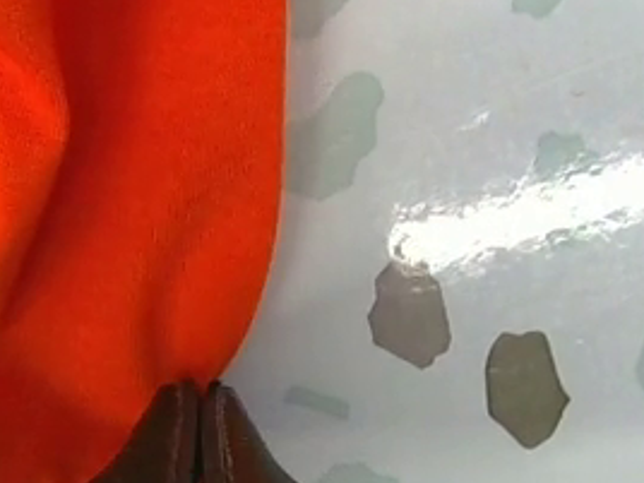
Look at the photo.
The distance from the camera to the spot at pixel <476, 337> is 6 inches.
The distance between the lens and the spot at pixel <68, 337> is 5 inches.
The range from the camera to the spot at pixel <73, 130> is 5 inches.
